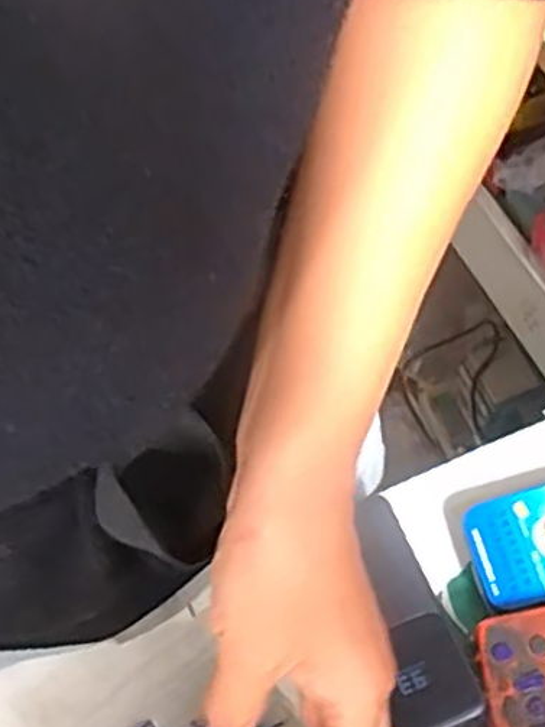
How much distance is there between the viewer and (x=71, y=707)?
1.517 ft

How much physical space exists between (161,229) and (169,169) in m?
0.01

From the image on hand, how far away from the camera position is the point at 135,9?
19.5 centimetres

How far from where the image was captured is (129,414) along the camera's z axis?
265 millimetres

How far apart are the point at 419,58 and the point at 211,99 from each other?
3.99 inches

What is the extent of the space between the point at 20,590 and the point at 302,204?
0.17 m

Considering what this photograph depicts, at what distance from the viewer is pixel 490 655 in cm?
40.7

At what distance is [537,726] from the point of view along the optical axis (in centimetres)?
38.0

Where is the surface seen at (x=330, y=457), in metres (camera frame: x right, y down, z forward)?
(0.018, 0.030, 0.275)

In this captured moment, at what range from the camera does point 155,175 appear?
216 millimetres

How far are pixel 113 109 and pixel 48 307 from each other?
4.6 cm

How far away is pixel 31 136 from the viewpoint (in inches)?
7.65

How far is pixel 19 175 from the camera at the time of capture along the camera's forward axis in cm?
19.7

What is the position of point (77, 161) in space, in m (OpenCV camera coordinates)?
(-0.038, -0.039, 0.202)

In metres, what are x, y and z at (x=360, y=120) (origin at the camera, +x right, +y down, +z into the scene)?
(0.029, -0.072, 0.292)

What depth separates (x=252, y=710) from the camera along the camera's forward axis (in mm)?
278
